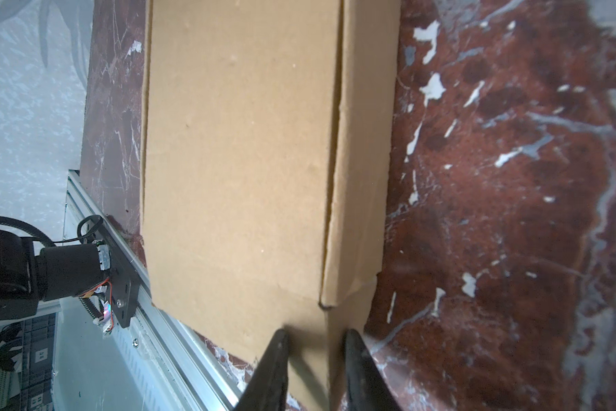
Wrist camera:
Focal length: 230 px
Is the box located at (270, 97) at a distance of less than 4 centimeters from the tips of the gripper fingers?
No
